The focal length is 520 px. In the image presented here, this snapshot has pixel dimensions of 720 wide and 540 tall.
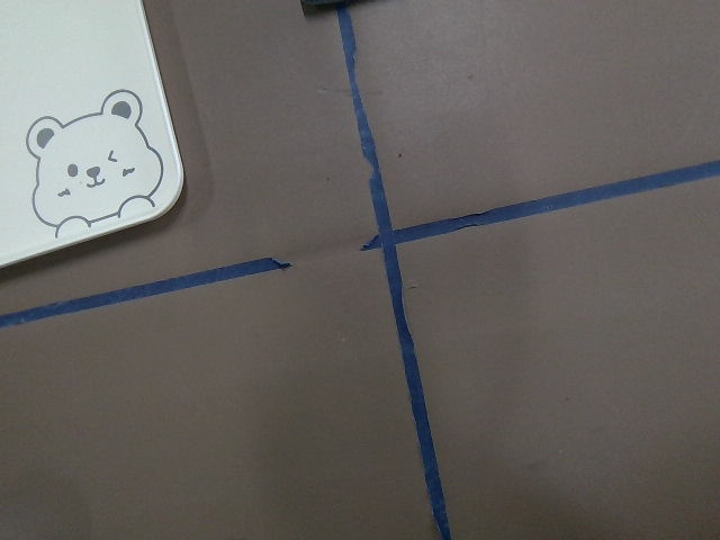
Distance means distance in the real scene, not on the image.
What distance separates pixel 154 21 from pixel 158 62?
0.110ft

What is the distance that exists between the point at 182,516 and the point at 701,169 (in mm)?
438

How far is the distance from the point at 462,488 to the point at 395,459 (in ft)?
0.162

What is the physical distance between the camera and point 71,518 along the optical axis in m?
0.394

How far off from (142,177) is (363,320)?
0.204 m

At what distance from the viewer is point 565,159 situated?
14.16 inches

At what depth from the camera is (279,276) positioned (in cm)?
38.3

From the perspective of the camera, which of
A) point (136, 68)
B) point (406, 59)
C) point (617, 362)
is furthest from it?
point (136, 68)

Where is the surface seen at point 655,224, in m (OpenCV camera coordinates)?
(0.197, -0.029, 0.349)

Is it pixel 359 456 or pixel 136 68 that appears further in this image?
pixel 136 68

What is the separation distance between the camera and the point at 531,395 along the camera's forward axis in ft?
1.159

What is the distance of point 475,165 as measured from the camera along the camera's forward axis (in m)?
0.368

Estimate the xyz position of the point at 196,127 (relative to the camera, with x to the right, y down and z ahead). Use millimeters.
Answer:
(-126, -108, 399)

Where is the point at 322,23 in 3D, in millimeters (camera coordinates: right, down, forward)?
(-29, -184, 390)

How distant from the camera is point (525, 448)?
13.85 inches

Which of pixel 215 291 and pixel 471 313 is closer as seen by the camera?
pixel 471 313

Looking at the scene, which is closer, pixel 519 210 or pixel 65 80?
pixel 519 210

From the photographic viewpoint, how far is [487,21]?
37.3 centimetres

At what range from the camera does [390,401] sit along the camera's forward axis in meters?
0.366

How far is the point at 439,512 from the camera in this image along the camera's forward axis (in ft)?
1.171

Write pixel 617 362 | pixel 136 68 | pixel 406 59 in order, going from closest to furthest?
pixel 617 362 → pixel 406 59 → pixel 136 68

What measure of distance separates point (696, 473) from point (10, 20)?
61.7 cm

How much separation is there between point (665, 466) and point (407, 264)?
21.4cm
